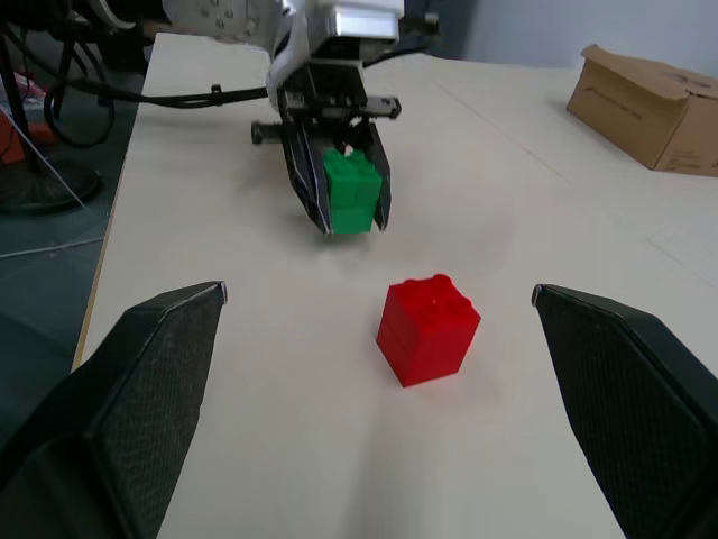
Depth reading at the red cube at pixel (x=427, y=330)? [centimetres] Leave out the unit.
Answer:
18.0
Depth reading at pixel (x=371, y=347)? [centimetres] Leave out the unit.
Answer:
21.8
Depth reading at pixel (x=224, y=23)? [centimetres] Leave out the unit.
Answer:
30.1
